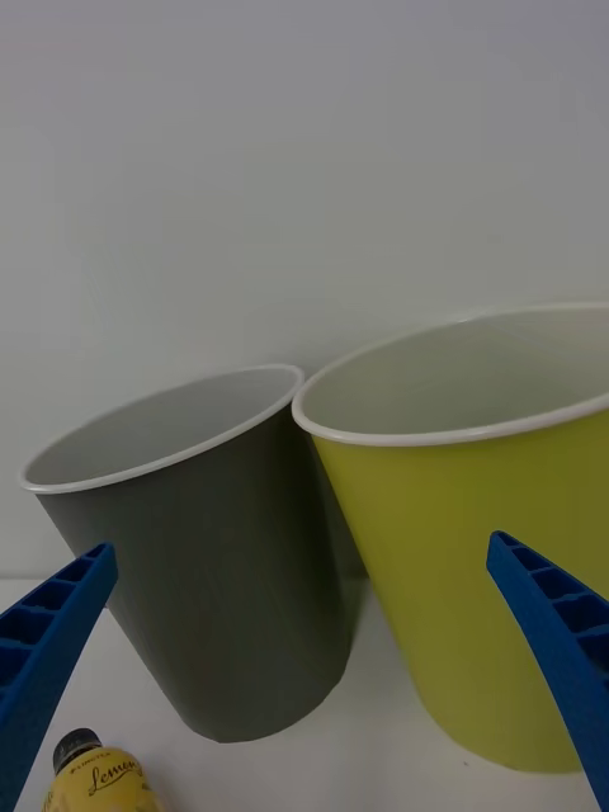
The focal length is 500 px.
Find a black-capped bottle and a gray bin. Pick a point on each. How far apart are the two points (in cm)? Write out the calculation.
Black-capped bottle: at (103, 780), depth ≈ 28.6 cm
Gray bin: at (204, 571), depth ≈ 29.8 cm
Offset in the image plane ≈ 13.1 cm
Depth offset = 29.8 - 28.6 = 1.2 cm
Straight-line distance = sqrt(offset in the image plane^2 + depth offset^2) = sqrt(13.1^2 + 1.2^2) = 13.2 cm
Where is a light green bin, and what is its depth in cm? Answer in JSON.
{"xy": [438, 558], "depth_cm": 23.6}
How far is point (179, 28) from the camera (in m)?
0.363
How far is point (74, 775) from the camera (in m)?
0.293
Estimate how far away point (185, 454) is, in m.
0.269
